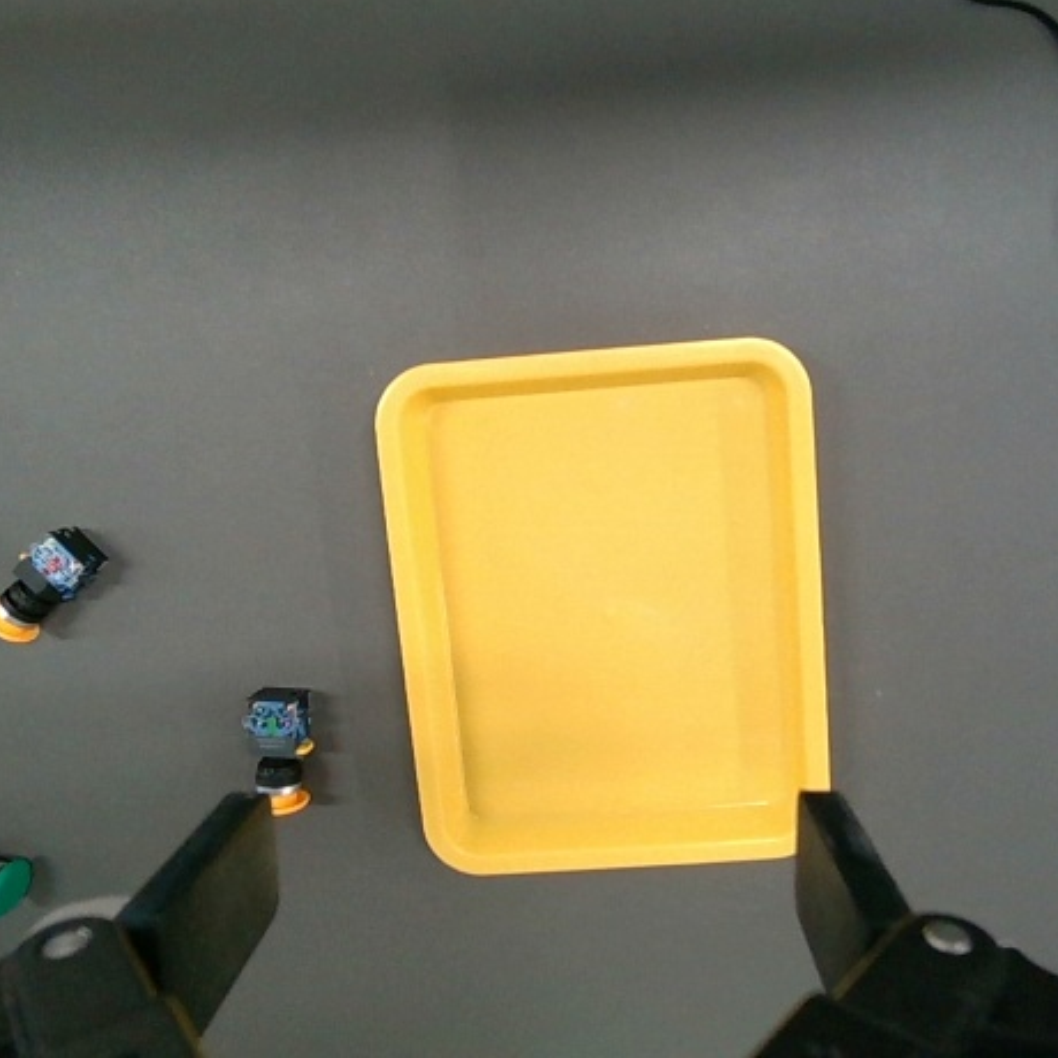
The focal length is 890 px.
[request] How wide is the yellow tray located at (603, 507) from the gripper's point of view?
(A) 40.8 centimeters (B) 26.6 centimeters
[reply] (B) 26.6 centimeters
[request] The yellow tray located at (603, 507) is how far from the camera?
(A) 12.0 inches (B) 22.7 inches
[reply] (B) 22.7 inches
